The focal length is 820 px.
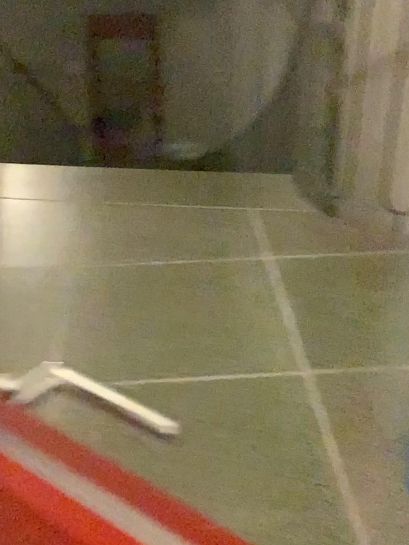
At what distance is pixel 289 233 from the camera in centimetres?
313

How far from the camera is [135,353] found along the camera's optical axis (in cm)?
246

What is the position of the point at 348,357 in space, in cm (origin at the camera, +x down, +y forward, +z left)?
(25, 248, -43)

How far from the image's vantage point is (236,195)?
3.46 meters

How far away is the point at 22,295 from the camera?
9.00 ft

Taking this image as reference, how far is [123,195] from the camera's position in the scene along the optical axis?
3.46 metres

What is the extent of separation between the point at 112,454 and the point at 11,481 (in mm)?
1661

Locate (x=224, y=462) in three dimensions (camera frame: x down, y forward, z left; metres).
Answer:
(0.48, 2.09, -0.05)

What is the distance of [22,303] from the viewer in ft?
8.86

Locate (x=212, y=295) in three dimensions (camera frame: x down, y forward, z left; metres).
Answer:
(0.08, 2.76, -0.03)

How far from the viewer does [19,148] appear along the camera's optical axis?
14.5ft

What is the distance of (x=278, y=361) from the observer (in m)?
2.43

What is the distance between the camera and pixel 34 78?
4.67 m
